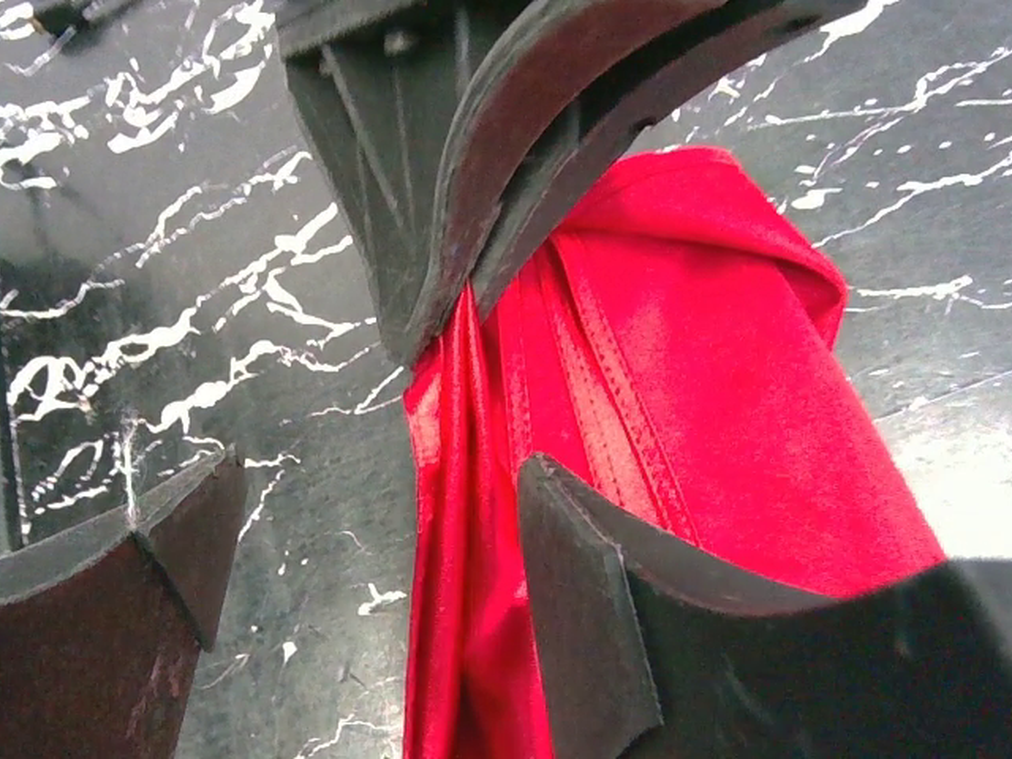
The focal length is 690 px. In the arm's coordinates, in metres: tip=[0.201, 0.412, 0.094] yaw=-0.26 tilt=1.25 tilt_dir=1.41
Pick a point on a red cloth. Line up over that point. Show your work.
Red cloth: at (649, 370)
Going straight down, the gripper lands at: (457, 522)
Gap right in the image ~ 0.063 m
Gap up in the image ~ 0.039 m
Image right, in the arm's axes = (cos(yaw), sin(yaw)) = (cos(-0.26), sin(-0.26)) = (0.966, -0.257)
Image up, in the arm's axes = (-sin(yaw), cos(yaw)) = (0.257, 0.966)
Move = gap right * image right + gap up * image up = 0.063 * (0.966, -0.257) + 0.039 * (0.257, 0.966) = (0.071, 0.021) m
Goal = tip + move = (0.201, 0.412) + (0.071, 0.021) = (0.272, 0.433) m
Distance to move = sqrt(0.071**2 + 0.021**2) = 0.074 m
Lined up before the move (within 0.02 m)? 0.074 >= 0.02, so no
